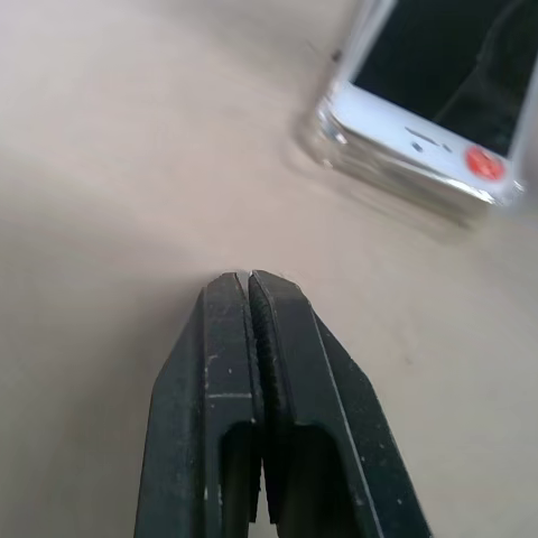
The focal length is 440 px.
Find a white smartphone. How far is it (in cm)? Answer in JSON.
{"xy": [395, 107], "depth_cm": 12.3}
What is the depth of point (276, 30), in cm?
13.2
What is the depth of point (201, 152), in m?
0.124
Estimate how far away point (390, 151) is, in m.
0.117
